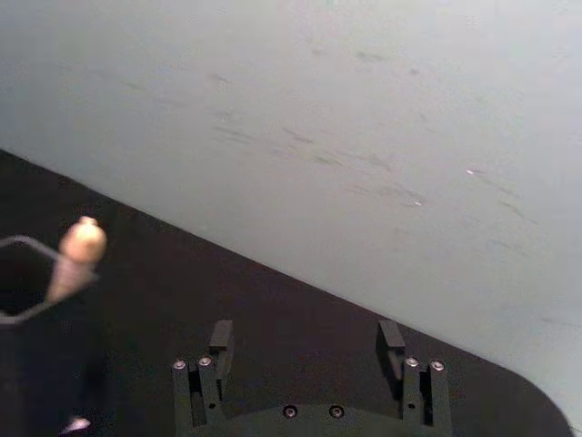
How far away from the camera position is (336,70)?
1.273ft

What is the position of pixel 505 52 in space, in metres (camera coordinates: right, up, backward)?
(0.202, 0.156, -0.332)

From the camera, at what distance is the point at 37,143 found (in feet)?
1.89

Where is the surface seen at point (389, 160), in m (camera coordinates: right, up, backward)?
(0.112, 0.065, -0.399)

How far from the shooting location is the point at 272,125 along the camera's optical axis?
1.420 ft

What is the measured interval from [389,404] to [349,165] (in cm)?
25.5

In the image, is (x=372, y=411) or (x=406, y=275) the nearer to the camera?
(x=372, y=411)

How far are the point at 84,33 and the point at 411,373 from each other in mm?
568

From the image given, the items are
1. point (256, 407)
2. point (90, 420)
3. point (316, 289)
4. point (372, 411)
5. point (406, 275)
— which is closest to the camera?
point (90, 420)

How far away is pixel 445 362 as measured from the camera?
0.41 metres

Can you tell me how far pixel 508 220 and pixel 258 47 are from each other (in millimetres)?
335

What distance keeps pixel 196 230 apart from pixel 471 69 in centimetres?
39.3

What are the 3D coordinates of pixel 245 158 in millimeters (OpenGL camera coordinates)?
(-55, 77, -459)

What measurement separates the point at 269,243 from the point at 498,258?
27.5 centimetres

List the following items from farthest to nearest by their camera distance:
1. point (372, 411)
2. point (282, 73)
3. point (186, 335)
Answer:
1. point (282, 73)
2. point (186, 335)
3. point (372, 411)

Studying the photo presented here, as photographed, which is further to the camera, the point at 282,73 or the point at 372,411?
the point at 282,73

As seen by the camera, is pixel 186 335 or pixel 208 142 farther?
pixel 208 142

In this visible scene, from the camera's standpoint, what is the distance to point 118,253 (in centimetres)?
43.8

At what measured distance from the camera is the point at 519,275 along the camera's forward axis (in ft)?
1.28

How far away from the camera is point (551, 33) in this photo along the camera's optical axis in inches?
12.44

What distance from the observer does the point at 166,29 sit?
439 mm

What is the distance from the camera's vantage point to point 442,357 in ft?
1.35

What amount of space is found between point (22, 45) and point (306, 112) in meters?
0.45
